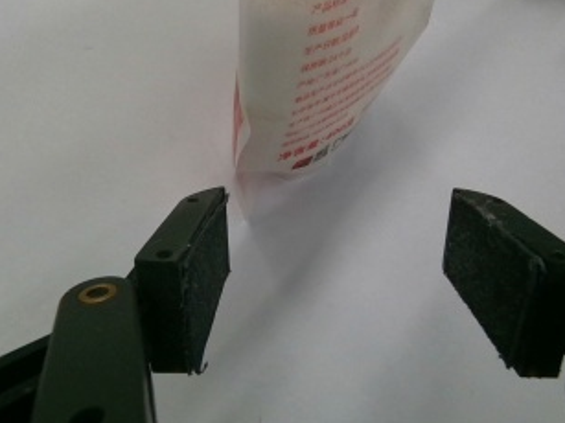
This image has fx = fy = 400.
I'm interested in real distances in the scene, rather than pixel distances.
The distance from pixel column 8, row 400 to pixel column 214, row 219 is 48 mm.
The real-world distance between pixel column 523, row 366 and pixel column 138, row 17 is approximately 238 mm.
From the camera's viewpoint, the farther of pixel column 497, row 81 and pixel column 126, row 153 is pixel column 497, row 81.
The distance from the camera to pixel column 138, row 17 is 222 mm.
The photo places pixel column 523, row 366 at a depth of 74 mm.
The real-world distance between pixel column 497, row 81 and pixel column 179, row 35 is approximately 185 mm.
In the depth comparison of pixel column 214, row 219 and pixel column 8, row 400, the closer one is pixel column 8, row 400.
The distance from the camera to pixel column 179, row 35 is 219 mm.
